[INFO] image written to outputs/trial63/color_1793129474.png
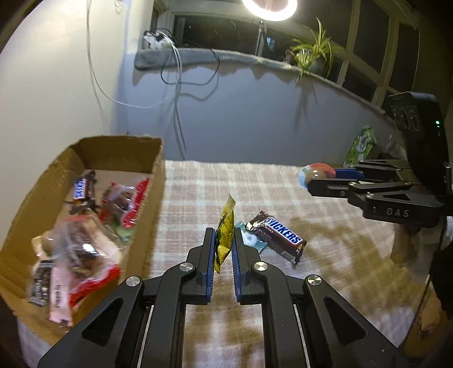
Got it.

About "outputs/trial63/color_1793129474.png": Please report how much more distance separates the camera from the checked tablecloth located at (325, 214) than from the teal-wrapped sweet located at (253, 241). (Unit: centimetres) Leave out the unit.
5.2
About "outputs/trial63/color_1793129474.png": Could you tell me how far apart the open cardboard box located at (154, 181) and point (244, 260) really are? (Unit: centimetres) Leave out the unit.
13.1
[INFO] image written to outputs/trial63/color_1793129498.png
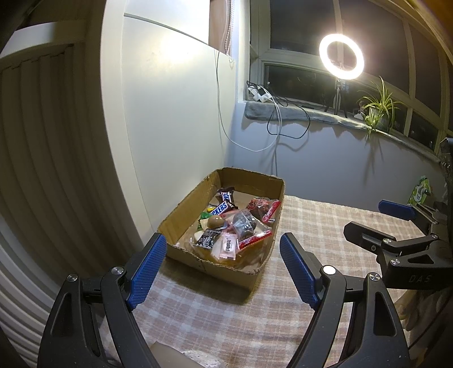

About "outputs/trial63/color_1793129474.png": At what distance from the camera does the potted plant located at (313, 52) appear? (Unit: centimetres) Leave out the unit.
46.5
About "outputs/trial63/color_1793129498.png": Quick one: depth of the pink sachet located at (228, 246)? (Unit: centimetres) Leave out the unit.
24.2
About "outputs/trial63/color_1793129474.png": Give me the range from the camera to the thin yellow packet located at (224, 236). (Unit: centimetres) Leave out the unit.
10.7
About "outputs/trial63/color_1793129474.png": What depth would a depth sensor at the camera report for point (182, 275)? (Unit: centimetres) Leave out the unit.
6.8
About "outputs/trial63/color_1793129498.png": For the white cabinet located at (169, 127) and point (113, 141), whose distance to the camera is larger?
white cabinet located at (169, 127)
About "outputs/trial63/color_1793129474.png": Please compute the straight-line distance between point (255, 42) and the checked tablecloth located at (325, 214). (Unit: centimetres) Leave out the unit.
72.4
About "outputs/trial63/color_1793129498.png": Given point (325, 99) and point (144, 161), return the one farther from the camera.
point (325, 99)
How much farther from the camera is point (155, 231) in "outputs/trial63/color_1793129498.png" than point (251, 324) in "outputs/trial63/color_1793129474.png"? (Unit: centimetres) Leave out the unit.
19.4
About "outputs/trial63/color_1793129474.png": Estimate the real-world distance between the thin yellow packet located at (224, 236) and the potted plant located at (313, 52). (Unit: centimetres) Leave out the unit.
75.7
